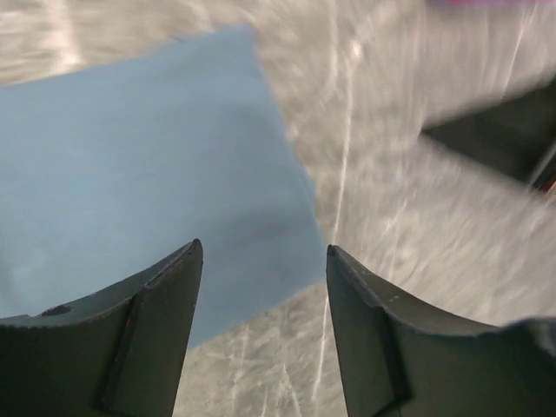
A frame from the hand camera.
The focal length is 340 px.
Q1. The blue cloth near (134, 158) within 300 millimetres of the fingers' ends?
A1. yes

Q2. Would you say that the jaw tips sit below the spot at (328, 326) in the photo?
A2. no

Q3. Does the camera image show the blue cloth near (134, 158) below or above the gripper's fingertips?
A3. above

